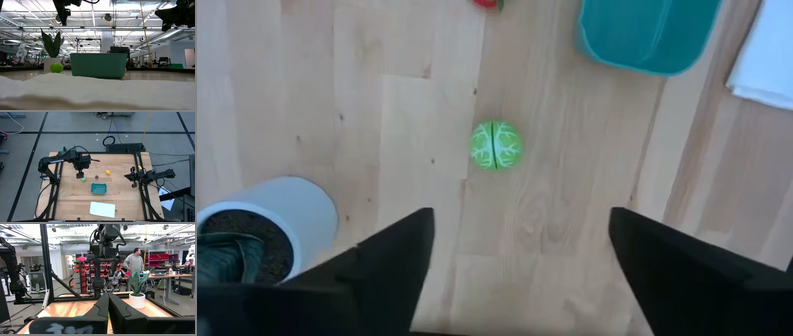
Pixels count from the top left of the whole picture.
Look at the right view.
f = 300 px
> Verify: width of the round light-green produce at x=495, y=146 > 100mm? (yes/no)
No.
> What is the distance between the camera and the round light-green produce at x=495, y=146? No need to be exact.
I'd estimate 28cm.
